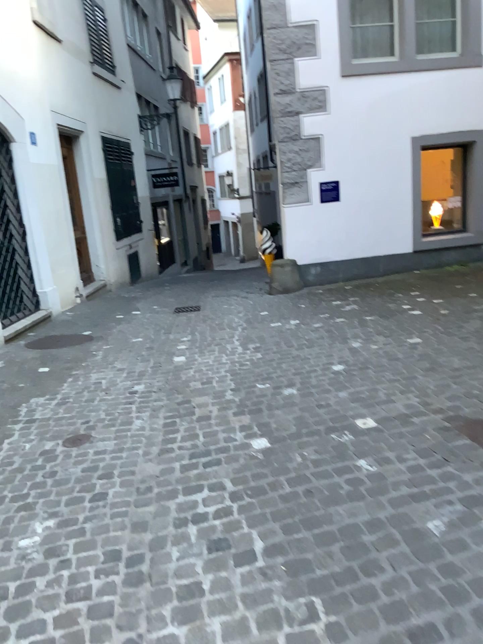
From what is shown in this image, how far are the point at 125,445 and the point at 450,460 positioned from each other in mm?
1728

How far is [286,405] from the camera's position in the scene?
11.0 feet

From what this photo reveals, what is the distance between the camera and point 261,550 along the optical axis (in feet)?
6.57

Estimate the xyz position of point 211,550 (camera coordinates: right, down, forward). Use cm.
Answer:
(-11, 90, 205)

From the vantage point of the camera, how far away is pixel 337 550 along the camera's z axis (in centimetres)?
194

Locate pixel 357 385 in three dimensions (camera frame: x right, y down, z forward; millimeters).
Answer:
(765, 458, 3516)

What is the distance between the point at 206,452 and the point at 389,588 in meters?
1.33

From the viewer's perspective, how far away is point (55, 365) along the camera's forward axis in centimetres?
479

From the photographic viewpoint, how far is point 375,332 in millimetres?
4703

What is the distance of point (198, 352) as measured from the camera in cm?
484

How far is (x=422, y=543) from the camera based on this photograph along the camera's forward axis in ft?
6.24

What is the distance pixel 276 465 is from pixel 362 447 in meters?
0.44

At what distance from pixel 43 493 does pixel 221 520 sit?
96 cm

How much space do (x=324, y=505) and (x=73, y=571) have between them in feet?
3.33

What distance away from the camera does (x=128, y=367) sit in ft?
15.0

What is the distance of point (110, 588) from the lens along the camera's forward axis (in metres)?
1.91

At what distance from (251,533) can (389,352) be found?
233 centimetres

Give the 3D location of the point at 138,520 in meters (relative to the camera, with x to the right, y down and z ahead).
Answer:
(-0.44, 0.89, 2.32)
